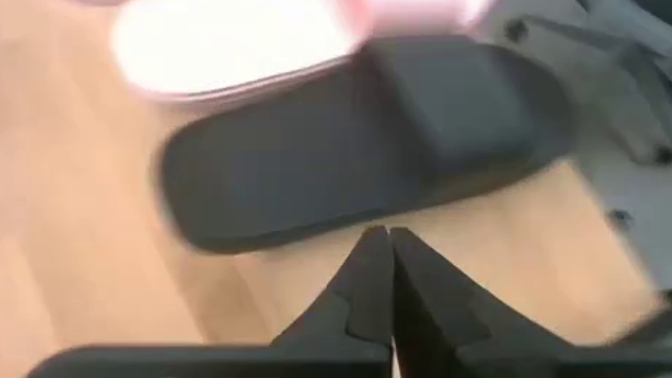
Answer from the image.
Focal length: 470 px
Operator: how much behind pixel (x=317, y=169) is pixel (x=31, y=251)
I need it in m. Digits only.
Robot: 0.144
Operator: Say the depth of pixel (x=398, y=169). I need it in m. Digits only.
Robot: 0.245
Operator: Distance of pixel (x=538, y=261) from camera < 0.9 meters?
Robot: yep
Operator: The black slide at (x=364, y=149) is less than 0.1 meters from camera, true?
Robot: nope
